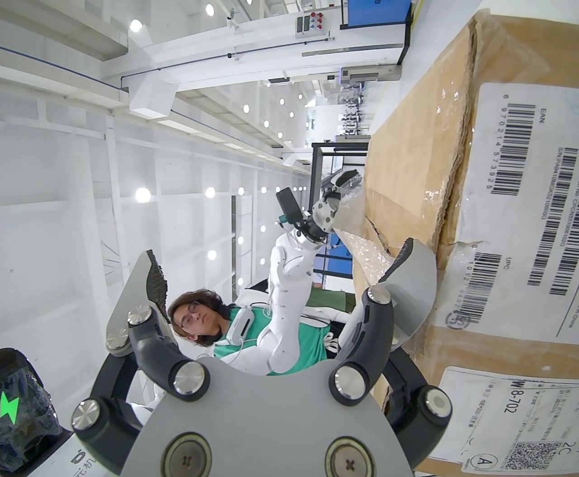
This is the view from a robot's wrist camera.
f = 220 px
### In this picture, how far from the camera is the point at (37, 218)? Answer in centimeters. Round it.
257cm

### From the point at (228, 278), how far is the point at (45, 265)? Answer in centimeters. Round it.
322cm

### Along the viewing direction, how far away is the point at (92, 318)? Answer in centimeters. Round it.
313cm

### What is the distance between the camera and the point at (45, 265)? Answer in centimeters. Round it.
265cm

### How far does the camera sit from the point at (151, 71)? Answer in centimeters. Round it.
332cm

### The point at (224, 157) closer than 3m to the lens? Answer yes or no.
no

